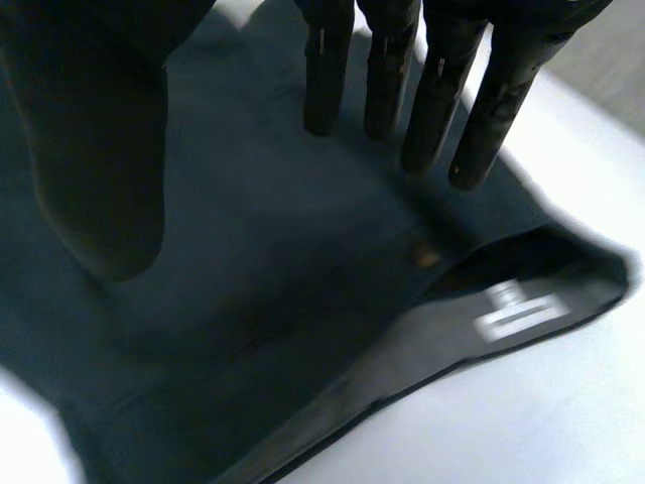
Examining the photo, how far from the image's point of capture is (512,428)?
0.767 ft

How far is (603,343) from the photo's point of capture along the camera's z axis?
0.963 feet

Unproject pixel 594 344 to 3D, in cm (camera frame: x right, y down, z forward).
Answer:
(20.4, 7.8, 29.1)

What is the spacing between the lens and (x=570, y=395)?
25.6 cm

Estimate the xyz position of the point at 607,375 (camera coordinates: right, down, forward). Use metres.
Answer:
(0.203, 0.096, 0.276)

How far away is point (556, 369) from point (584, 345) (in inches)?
1.58

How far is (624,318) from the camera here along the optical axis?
1.031 ft

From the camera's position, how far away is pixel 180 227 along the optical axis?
0.871 ft

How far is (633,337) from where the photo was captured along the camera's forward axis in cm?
30.5

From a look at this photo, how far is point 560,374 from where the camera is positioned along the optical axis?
0.265 metres

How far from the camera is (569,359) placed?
27.6 cm

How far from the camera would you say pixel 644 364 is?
292mm

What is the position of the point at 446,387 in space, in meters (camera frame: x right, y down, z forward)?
(0.078, 0.091, 0.240)
